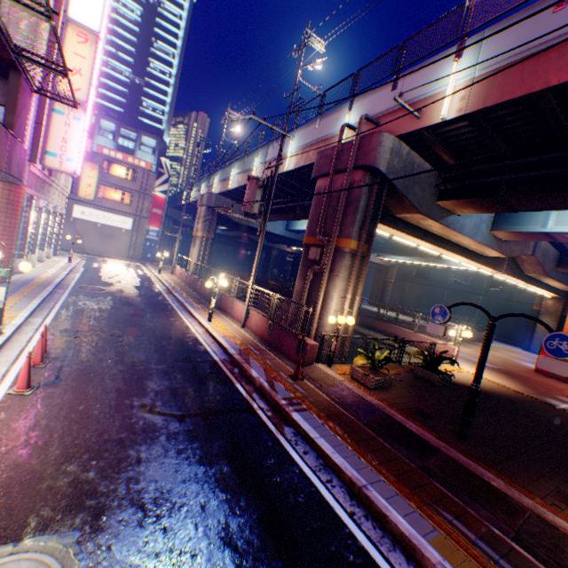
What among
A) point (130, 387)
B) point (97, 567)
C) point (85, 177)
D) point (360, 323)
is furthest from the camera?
point (85, 177)

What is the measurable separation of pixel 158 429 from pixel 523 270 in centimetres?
2692

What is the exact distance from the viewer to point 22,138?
914cm

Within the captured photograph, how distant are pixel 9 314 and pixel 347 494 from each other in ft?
37.1

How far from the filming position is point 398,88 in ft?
36.9

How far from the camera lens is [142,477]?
4.46m

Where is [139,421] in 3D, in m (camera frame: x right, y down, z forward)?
(-2.93, 2.79, 5.78)

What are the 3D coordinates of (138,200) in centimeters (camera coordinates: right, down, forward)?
(-1873, -1076, 3644)

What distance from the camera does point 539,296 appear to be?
98.9 feet

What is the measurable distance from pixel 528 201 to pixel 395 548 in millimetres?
12184

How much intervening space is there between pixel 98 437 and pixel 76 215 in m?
36.8

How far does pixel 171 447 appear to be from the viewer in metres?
5.23

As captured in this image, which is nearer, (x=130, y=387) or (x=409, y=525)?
(x=409, y=525)

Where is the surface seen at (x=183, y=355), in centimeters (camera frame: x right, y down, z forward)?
(-343, 243, 966)

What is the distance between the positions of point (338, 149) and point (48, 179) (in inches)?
655

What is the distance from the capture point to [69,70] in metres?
7.75

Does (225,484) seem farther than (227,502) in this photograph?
Yes

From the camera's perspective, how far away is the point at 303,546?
3.92 metres

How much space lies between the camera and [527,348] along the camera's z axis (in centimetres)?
3033

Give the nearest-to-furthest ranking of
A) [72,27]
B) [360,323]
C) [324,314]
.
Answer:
[324,314]
[72,27]
[360,323]

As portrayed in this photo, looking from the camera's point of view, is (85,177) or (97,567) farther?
(85,177)

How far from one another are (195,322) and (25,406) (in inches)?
342

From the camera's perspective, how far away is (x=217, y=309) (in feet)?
57.2
